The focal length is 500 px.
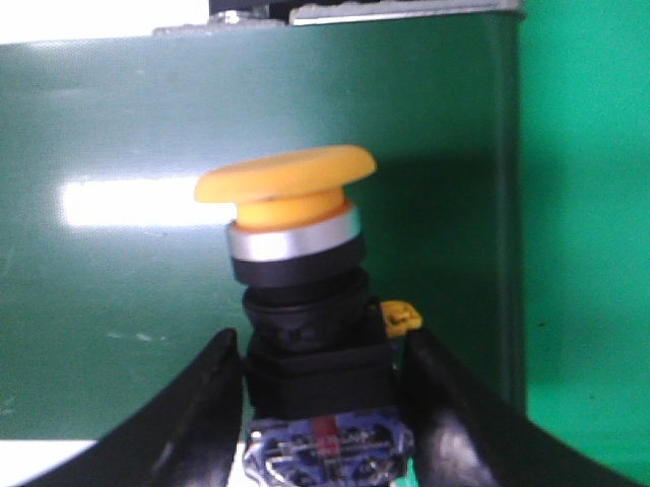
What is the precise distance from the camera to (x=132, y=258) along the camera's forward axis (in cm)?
18.8

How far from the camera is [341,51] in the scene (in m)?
0.177

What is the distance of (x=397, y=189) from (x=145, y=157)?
0.093 meters

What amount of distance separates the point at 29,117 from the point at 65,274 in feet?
0.195

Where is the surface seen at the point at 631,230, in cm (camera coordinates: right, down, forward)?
(14.7, 0.0, 24.0)

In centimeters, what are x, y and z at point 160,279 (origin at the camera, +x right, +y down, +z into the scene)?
(-6.0, 1.8, 18.7)

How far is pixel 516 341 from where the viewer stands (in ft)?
0.594

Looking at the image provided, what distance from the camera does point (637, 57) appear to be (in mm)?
236

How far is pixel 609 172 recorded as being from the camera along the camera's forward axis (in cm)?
23.9

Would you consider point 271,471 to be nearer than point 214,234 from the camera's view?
Yes

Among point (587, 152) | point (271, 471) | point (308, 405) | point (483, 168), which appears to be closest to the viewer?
point (271, 471)

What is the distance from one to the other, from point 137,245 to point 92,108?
52 millimetres

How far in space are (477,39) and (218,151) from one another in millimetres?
99

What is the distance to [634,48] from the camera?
0.236 m

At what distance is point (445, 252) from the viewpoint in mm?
179

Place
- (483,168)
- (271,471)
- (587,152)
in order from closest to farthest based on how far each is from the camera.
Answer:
(271,471) → (483,168) → (587,152)

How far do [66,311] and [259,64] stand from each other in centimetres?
11.7

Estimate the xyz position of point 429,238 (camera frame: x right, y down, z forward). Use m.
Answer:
(0.038, 0.003, 0.179)

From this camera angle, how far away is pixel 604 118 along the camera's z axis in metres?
0.238

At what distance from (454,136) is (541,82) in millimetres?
92

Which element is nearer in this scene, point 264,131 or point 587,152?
point 264,131

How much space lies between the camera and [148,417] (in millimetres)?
75

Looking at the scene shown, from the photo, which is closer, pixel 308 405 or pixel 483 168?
pixel 308 405
